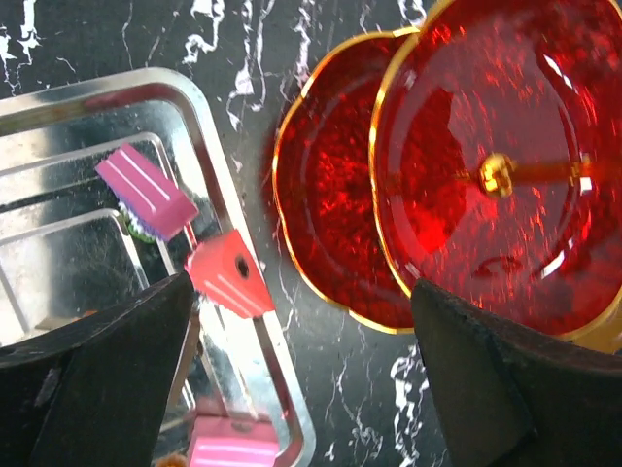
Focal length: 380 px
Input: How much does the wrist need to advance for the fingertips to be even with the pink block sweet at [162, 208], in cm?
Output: Approximately 8.5 centimeters.
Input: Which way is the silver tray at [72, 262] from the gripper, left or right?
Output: Left.
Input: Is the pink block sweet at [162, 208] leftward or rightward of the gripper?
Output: Left.
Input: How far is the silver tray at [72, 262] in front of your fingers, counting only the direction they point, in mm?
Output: Approximately 78 millimeters.
